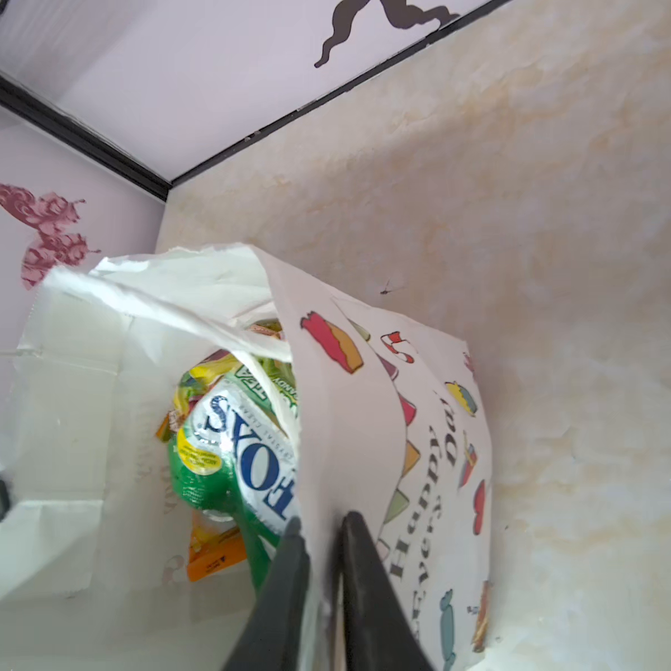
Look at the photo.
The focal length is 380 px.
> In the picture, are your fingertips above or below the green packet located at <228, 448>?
Below.
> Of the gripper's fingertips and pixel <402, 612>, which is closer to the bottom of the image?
Pixel <402, 612>.
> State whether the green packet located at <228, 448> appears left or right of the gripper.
left
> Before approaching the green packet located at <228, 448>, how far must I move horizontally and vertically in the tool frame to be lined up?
4.8 cm left, then 5.9 cm down.
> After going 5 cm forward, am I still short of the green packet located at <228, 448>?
Yep.
